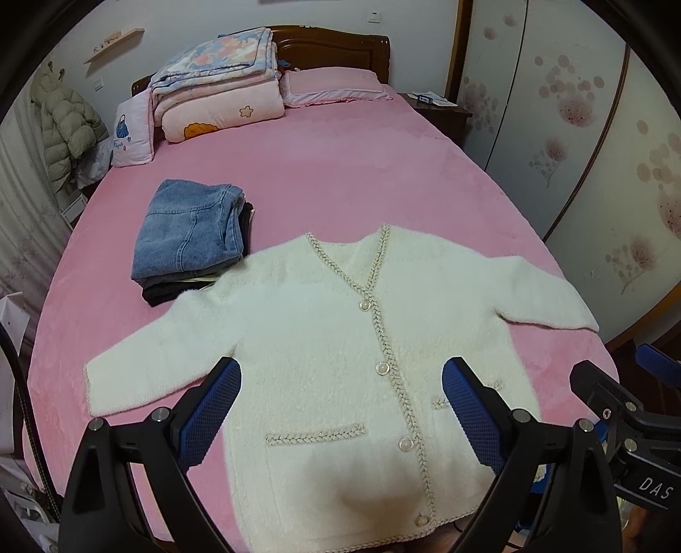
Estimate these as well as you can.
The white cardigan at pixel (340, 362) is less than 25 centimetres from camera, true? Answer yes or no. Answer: no
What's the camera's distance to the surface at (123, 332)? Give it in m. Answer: around 0.451 metres
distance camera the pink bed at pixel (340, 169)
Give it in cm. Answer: around 76.7 centimetres
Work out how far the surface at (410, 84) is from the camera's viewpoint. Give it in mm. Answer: around 1479 millimetres
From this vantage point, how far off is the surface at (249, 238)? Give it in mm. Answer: around 595 millimetres
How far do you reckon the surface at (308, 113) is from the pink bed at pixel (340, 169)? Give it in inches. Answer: around 24.0 inches
